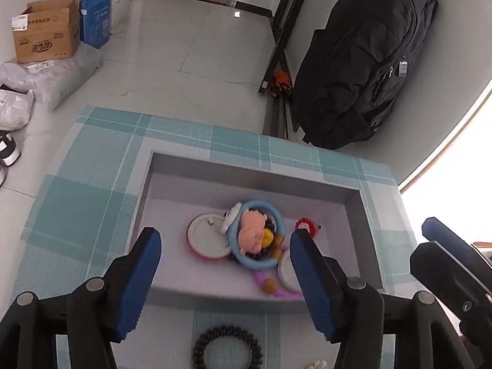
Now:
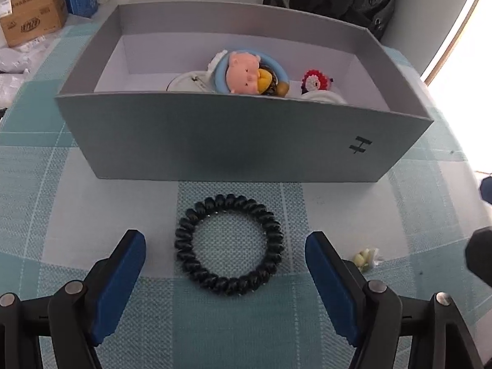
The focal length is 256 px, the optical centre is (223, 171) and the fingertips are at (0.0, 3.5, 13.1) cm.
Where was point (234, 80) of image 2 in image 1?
[245, 243]
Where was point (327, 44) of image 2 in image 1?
[321, 198]
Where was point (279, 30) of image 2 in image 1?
[285, 186]
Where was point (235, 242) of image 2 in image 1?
[230, 355]
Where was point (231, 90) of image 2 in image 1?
[241, 248]
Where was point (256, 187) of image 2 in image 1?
[249, 319]
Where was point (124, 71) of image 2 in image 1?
[148, 199]
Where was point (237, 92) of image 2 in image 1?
[245, 251]
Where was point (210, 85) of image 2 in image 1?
[224, 237]
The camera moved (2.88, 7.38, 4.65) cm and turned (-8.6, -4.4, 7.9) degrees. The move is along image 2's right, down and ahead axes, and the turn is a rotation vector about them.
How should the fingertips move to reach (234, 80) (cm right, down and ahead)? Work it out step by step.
Same point in image 1: (245, 243)
Lens distortion: small
Without the rotation = (245, 243) rotated by (8.6, 4.4, -7.9) degrees = (271, 199)
Shift in y = 199 - 80 = 119 px
Pixels from centre = 199 - 171 = 28 px
Depth = (focal length * move down - pixels from centre * move ahead) / shift = (256 * 7.38 - 28 * 4.65) / 119 = (1889.28 - 130.2) / 119 = 1759.08 / 119 = 14.8 cm
Right of the camera: about 0.7 cm
Down from the camera: about -5.5 cm
Offset = (right, down, depth) - fingertips = (0.7, -5.5, 14.8) - (0.0, 3.5, 13.1) = (0.7, -9.0, 1.7) cm
Between the fingers? no
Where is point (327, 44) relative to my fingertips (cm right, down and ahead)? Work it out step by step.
Same point in image 1: (321, 198)
Lens distortion: too large to triangulate
Estimated depth: about 16.3 cm
Right of the camera: about 7.7 cm
Down from the camera: about -9.5 cm
Offset = (right, down, depth) - fingertips = (7.7, -9.5, 16.3) - (0.0, 3.5, 13.1) = (7.7, -13.0, 3.2) cm
Between the fingers? no
